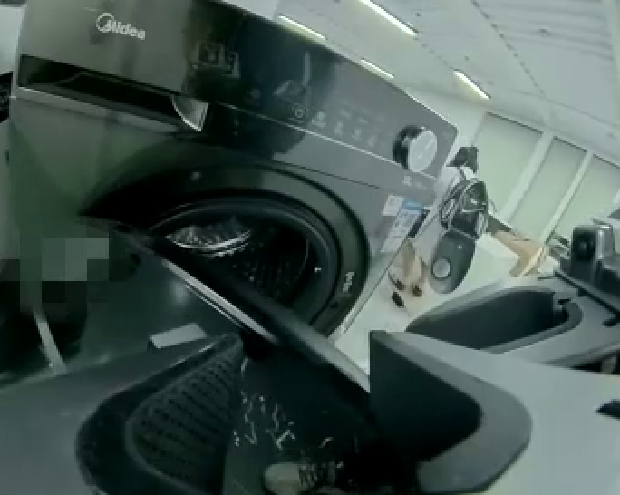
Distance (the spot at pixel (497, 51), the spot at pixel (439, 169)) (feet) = 14.0
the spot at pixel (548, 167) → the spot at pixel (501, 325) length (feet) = 20.2
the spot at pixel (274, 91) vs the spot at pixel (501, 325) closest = spot at pixel (501, 325)
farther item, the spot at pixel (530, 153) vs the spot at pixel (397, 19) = spot at pixel (530, 153)
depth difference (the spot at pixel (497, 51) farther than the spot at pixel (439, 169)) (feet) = 7.8
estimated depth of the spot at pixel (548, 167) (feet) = 13.6
